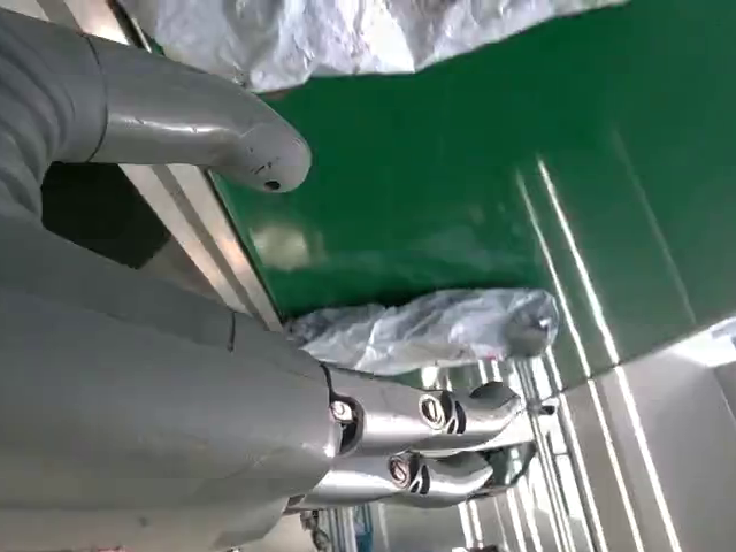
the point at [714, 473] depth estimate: 2.72 meters
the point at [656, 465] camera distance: 2.84 meters
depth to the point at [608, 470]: 2.96 meters
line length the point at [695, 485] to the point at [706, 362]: 0.73 meters
